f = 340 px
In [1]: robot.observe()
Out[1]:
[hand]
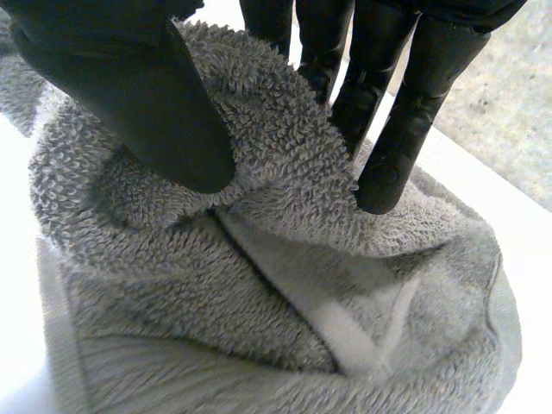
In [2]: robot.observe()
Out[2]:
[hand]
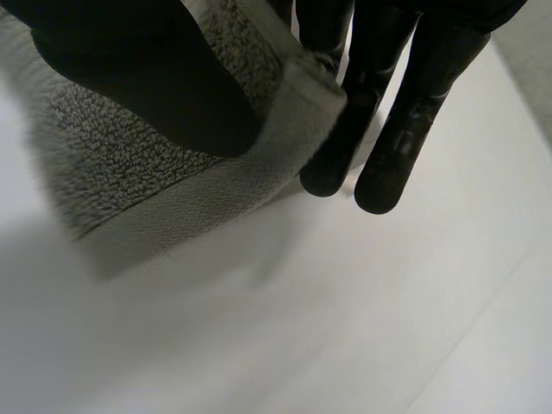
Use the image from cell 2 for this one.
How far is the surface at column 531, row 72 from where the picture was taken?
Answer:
The camera is 536 mm from the surface at column 531, row 72.
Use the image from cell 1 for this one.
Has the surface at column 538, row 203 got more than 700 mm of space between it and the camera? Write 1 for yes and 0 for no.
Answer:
0
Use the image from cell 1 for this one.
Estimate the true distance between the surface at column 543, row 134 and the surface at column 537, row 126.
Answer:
Just about 15 mm.
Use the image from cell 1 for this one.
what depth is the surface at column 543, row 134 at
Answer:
That's 519 mm.
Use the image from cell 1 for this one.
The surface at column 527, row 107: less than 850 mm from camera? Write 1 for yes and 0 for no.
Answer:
1
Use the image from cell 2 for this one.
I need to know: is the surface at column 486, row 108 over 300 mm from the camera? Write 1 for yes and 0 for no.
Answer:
1
